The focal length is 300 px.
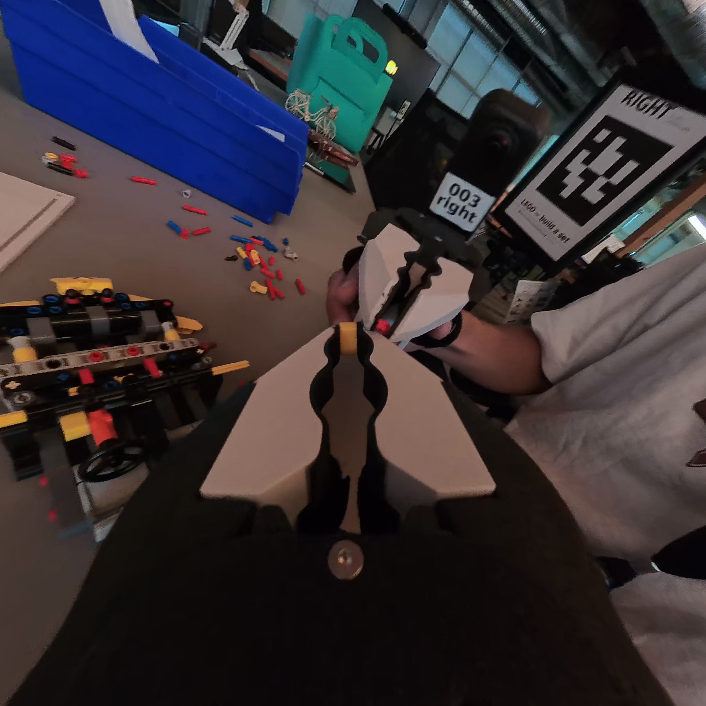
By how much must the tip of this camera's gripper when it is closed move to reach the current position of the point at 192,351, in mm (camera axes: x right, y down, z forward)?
(-102, 13, 35)

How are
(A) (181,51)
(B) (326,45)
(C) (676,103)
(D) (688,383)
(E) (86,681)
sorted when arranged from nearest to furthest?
(E) (86,681) < (D) (688,383) < (A) (181,51) < (C) (676,103) < (B) (326,45)

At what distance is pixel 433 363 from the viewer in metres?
0.37

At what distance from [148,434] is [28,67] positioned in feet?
1.36

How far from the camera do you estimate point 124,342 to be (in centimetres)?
18.6

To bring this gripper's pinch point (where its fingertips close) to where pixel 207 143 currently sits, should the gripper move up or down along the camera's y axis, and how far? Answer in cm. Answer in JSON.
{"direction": "up", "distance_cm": 22.4}

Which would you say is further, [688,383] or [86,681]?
[688,383]

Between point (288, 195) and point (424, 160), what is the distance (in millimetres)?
1017

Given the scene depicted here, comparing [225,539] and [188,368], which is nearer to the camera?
[225,539]

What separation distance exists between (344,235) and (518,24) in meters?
6.57

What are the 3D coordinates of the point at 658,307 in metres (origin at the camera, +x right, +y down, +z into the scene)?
(0.335, -0.049, 0.325)

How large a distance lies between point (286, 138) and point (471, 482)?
60.3 centimetres

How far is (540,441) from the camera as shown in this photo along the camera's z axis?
363 mm

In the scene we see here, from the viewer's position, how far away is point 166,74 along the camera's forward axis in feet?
0.96

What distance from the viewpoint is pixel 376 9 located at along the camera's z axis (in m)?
4.62

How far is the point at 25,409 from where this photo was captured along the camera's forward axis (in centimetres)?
11.6

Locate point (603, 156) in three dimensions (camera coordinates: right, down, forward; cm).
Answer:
(47.0, -36.9, 55.5)

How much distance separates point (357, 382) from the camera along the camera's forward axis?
0.958ft

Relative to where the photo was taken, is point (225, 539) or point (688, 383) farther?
point (688, 383)

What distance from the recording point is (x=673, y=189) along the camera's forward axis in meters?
4.51

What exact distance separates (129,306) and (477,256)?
0.24 metres

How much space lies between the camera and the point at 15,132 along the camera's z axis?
27.3cm

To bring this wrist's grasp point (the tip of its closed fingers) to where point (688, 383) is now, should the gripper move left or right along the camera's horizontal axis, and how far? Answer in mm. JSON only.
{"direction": "right", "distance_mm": 299}

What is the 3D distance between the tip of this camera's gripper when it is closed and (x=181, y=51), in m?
0.55

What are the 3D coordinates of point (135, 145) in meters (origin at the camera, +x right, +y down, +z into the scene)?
(-0.248, -0.238, 0.338)

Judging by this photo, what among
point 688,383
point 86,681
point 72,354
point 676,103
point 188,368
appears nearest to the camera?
point 86,681

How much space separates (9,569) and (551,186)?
2.851ft
